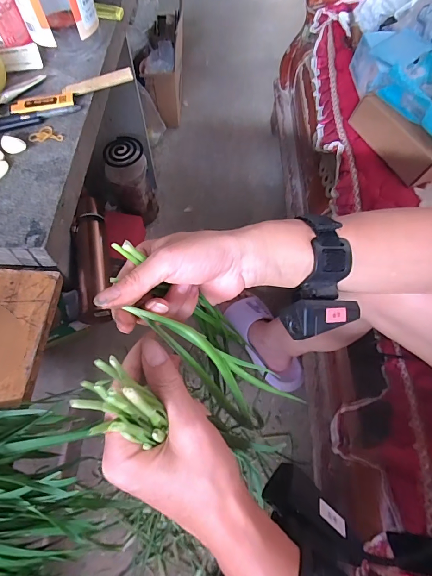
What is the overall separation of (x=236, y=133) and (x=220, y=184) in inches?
10.51

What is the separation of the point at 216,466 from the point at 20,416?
0.166m

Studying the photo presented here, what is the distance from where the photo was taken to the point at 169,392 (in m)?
0.229

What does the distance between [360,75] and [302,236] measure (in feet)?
2.021

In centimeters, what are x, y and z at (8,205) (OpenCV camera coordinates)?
(-21.8, -8.6, 32.9)

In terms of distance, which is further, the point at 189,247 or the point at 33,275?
the point at 33,275

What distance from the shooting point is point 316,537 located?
10.59 inches

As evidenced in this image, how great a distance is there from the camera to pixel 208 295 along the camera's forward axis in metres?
0.299

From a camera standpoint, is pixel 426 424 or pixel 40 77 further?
pixel 426 424

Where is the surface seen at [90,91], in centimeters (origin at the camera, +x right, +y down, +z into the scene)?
(-16.1, -25.2, 39.7)

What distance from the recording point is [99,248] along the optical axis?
31.48 inches

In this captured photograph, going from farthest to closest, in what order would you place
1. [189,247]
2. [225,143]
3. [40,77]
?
[225,143] → [40,77] → [189,247]

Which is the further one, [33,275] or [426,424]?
[426,424]

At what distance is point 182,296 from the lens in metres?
0.277

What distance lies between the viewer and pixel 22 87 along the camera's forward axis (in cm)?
40.0

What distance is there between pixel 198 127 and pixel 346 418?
0.982m

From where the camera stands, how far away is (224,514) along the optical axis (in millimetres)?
225

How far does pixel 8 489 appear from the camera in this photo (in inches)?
9.82

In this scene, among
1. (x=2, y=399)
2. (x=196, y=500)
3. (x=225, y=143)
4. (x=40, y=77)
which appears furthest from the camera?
(x=225, y=143)

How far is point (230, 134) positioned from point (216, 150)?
0.363ft

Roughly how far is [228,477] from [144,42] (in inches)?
50.45

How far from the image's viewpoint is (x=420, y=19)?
2.210 feet

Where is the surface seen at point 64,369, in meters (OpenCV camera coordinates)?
(-0.370, 0.191, 0.816)
